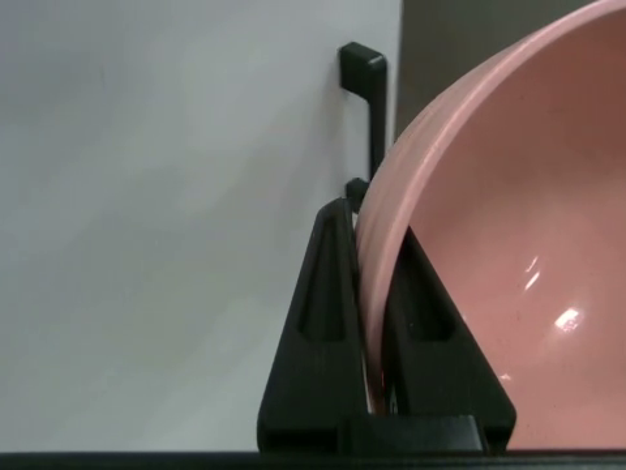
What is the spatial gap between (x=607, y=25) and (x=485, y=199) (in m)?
0.060

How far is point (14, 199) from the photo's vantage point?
14.0 cm

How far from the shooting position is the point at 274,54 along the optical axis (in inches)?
6.97

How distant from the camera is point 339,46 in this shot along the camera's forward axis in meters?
0.199

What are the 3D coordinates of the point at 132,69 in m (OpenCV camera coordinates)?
(-0.060, -0.055, 0.143)

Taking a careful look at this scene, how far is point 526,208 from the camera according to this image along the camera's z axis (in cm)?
14.9

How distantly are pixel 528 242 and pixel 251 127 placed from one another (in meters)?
0.123

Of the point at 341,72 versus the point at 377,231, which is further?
the point at 341,72

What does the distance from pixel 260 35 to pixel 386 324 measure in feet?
0.438

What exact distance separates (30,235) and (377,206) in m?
0.125

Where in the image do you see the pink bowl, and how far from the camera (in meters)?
(566, 235), 0.153 meters

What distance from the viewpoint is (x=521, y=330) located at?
0.154 metres

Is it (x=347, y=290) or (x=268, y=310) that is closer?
(x=347, y=290)

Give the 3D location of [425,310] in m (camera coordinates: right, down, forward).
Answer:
(0.023, 0.015, 0.085)

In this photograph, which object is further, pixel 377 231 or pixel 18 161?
pixel 18 161

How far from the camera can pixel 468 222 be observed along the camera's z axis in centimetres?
14.5

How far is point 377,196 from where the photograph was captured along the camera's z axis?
3.85 inches

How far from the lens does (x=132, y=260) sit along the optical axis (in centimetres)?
18.3
